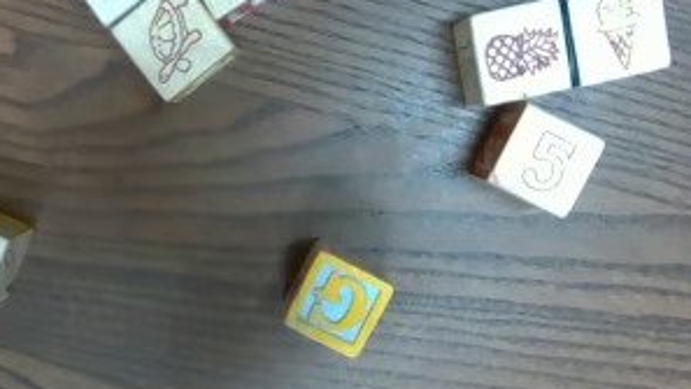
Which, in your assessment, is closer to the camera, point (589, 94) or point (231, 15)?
point (231, 15)

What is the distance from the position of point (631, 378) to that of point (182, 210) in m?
0.189

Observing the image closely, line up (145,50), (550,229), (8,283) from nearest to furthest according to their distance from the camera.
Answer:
(145,50) < (8,283) < (550,229)

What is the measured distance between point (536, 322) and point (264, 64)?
5.71 inches

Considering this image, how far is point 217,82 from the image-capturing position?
0.931 feet

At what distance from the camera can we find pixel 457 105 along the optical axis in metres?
0.291

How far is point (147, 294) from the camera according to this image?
0.290 m

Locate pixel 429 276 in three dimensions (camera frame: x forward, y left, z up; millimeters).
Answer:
(297, -32, -32)

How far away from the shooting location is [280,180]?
11.38 inches

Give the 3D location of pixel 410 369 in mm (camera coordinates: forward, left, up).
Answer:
(300, -25, -69)

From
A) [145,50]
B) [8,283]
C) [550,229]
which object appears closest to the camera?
[145,50]

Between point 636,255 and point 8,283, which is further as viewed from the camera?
point 636,255

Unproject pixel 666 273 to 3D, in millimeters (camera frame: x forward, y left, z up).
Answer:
(303, -124, -31)

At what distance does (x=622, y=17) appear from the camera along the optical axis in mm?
261

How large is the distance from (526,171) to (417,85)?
0.054 m

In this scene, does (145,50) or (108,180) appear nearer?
(145,50)

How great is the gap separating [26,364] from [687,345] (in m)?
0.263

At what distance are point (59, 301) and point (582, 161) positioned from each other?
201mm

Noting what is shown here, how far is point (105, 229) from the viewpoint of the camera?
0.286m

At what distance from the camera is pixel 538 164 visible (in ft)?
0.867

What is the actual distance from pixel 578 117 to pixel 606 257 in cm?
5.5

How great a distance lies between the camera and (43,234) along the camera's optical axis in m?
0.285

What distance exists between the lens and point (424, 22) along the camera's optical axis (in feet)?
0.941
